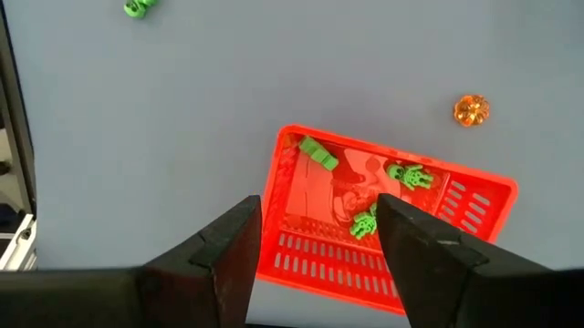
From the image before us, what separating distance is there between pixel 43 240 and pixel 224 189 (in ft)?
0.604

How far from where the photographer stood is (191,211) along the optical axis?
0.842 feet

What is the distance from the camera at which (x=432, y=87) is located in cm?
21.8

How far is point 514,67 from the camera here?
211 millimetres

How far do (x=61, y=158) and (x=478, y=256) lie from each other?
12.06 inches

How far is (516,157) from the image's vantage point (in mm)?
226

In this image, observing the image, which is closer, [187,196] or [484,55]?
[484,55]

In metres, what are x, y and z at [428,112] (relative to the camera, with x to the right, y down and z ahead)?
(0.104, -0.039, 0.223)

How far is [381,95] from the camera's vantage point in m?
0.222

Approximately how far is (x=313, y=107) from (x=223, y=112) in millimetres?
71

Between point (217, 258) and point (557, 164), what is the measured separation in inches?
10.83

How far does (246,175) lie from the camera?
245 millimetres

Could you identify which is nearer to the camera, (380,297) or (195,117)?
(380,297)

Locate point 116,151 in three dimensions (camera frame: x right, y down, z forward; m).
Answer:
(-0.148, -0.010, 0.248)

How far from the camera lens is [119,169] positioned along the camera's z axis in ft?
0.826

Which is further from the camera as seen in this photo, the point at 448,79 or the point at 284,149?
the point at 448,79

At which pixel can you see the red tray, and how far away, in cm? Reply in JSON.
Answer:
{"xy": [301, 251], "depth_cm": 23.8}

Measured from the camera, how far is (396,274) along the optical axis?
91 mm
